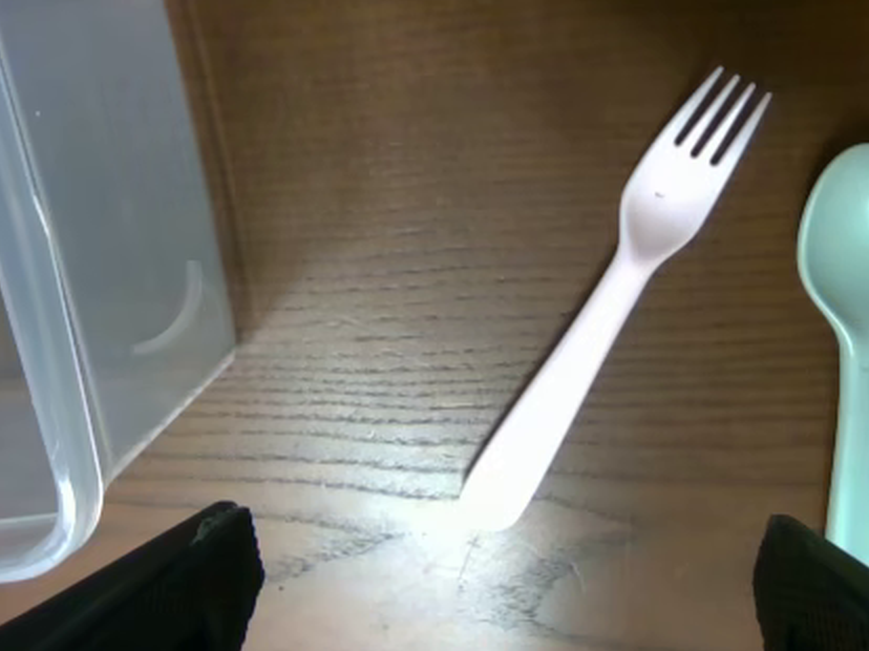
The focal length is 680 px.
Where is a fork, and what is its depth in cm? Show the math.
Location: (679, 179)
Edges: (475, 527), (737, 79)
Size in the image = sqrt((737 - 475)**2 + (527 - 79)**2) = 519 px
Actual size ~ 16.6 cm
Distance = focal length * actual size / size in the image = 680 * 16.6 / 519 = 21.7 cm
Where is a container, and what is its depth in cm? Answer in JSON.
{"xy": [34, 322], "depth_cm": 11.7}
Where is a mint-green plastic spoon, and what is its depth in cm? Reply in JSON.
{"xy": [855, 236], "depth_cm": 19.7}
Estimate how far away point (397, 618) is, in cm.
24.8
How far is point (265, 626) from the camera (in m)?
0.25
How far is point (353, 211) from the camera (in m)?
0.21
